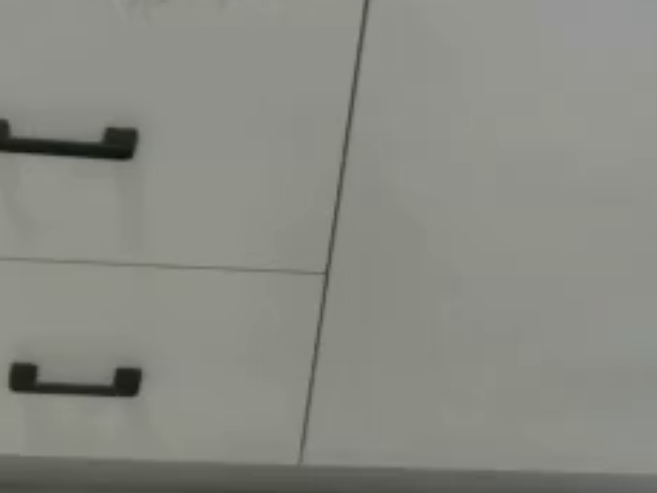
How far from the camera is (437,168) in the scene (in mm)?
633

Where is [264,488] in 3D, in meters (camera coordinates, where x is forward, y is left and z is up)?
(0.886, 0.063, -0.234)

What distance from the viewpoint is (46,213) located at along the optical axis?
638mm

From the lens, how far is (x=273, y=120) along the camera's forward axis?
605 mm

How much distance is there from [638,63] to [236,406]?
399mm

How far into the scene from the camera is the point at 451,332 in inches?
28.47

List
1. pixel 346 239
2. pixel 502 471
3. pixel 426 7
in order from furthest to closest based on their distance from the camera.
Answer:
pixel 502 471, pixel 346 239, pixel 426 7

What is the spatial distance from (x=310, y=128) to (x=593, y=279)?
24.8 cm

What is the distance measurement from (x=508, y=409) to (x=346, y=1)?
381 mm

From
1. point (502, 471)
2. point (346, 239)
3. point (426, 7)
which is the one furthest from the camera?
point (502, 471)

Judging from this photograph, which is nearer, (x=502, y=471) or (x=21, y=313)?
(x=21, y=313)

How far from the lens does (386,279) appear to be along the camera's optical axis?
0.688 m

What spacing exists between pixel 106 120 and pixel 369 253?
0.681 feet

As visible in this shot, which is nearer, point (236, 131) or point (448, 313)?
point (236, 131)

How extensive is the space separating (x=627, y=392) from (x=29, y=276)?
485 millimetres

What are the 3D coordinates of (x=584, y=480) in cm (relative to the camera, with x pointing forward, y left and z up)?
(88.7, -23.9, -22.2)

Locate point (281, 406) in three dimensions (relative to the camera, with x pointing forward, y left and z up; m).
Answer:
(0.763, 0.040, -0.133)

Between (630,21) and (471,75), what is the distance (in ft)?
0.323

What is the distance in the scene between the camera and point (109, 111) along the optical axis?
595 mm

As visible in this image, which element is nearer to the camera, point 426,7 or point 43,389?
point 426,7

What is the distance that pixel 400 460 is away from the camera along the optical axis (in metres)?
0.809

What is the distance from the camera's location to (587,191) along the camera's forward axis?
65.3 cm

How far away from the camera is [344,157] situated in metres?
0.625
